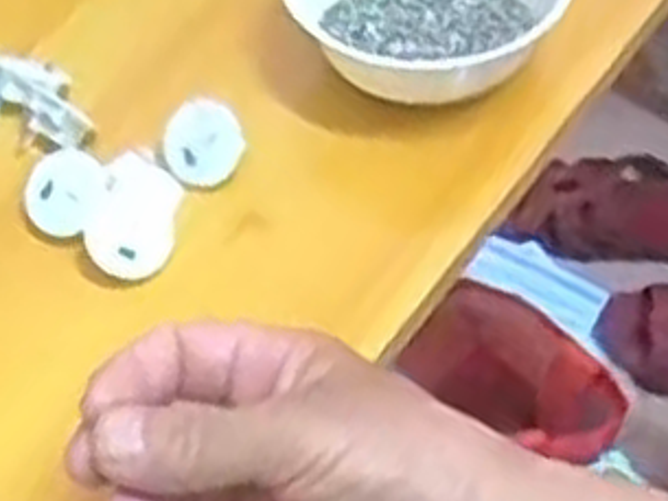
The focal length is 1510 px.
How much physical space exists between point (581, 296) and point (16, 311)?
2.104 ft

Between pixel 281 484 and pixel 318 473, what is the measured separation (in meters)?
0.011

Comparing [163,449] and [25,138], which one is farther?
[25,138]

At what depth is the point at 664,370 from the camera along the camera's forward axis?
1090 millimetres

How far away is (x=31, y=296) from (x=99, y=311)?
3.3 centimetres

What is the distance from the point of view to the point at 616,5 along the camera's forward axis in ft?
2.543

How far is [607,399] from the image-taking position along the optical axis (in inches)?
33.33

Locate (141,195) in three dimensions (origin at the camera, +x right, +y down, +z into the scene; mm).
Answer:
(-72, -20, 565)

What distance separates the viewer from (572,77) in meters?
0.803

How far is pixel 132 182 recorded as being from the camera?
567mm

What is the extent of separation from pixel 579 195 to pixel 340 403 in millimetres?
757

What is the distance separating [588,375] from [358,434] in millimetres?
449

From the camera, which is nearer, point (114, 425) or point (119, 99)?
point (114, 425)

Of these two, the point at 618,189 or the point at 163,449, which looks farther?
the point at 618,189

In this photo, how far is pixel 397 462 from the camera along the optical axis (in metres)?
0.414

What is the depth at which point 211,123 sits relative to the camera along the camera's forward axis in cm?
58.2

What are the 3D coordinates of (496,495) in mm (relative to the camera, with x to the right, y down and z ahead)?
(42, 65, 410)

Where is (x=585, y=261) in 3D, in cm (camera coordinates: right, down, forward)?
(18.8, 0.7, 115.8)

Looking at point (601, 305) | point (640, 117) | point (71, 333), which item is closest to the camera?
point (71, 333)

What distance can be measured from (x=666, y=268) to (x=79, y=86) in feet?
1.767

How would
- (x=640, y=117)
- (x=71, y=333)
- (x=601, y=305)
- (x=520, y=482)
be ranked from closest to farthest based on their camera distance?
1. (x=520, y=482)
2. (x=71, y=333)
3. (x=601, y=305)
4. (x=640, y=117)

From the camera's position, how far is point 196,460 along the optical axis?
16.52 inches

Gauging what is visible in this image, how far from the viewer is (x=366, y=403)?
0.424 meters
